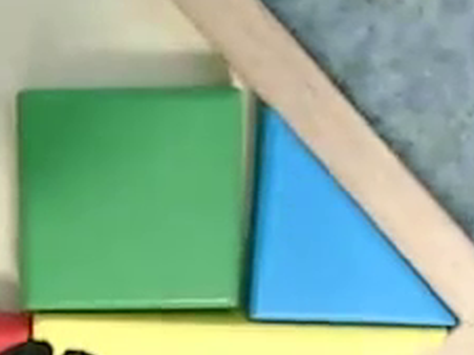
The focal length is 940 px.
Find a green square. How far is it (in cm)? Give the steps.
Location: (128, 171)
Edges: (19, 198), (244, 198)
Span in the image = 244 - 19 = 225 px
Actual span ~ 3.6 cm
Distance = focal length * actual span / span in the image = 940 * 3.6 / 225 = 15.0 cm
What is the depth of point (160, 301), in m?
0.154
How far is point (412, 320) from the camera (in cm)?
15.5
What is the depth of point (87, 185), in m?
0.151
